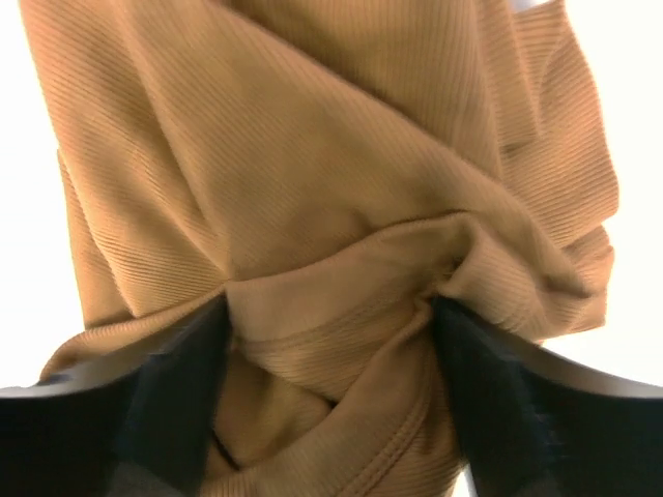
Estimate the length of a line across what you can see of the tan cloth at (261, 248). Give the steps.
Real size ≈ 18.2 cm
Endpoints: (73, 248), (610, 248)
Apparent size = 610 - 73 = 537 px
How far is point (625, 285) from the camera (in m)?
0.155
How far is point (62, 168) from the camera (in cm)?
12.7
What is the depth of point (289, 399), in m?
0.134
